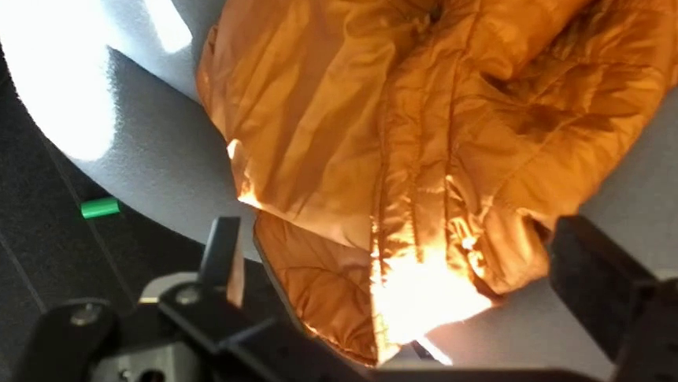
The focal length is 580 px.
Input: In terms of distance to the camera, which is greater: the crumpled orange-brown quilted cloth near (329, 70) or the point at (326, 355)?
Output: the crumpled orange-brown quilted cloth near (329, 70)
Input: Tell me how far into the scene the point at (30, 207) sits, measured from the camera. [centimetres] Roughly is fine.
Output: 99 centimetres
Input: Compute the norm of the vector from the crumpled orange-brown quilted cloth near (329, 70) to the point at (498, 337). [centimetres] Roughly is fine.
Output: 26 centimetres
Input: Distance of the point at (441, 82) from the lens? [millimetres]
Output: 412 millimetres
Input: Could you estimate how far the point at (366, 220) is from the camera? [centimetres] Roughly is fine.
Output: 46 centimetres
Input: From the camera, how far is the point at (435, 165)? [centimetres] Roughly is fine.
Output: 42 centimetres
